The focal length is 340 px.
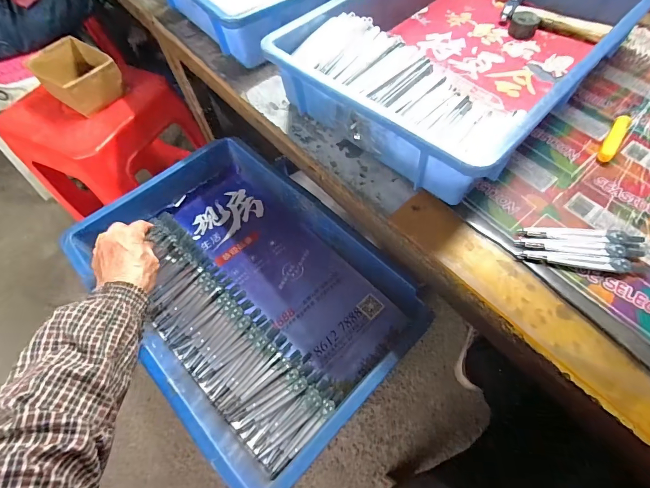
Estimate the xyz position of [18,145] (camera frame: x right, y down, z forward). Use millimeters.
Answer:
(-635, -204, 726)

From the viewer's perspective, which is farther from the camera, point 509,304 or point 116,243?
point 116,243

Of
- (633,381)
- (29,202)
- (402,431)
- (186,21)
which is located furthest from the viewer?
(29,202)

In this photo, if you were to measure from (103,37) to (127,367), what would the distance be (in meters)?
0.94

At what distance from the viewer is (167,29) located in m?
0.56

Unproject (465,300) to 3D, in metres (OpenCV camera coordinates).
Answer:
(0.133, 0.053, 0.311)

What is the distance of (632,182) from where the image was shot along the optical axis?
35.2 cm

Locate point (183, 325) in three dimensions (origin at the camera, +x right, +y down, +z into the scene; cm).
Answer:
(-18.6, 10.8, 45.3)

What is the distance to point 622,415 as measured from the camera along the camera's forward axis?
0.24 meters

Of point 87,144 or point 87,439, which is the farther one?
point 87,144

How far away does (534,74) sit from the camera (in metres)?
0.44

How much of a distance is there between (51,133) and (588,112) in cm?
93.1

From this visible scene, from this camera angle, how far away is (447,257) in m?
0.32

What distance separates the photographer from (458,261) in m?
0.32

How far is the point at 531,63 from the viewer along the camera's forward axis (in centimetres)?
44.9

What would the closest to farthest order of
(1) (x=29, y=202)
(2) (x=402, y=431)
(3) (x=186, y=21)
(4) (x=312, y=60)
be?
1. (4) (x=312, y=60)
2. (3) (x=186, y=21)
3. (2) (x=402, y=431)
4. (1) (x=29, y=202)

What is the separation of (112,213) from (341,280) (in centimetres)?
34.2

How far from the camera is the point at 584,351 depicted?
0.27 m

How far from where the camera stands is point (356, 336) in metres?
0.45

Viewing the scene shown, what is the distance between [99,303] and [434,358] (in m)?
0.80

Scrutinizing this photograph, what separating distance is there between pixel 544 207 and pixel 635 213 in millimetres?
90

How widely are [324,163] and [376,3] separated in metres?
0.26

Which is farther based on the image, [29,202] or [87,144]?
[29,202]
